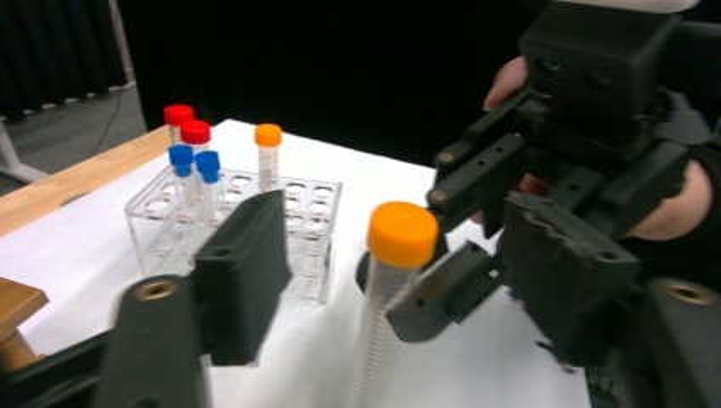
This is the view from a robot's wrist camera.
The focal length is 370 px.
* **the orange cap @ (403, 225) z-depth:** 0.111 m
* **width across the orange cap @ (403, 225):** 0.020 m
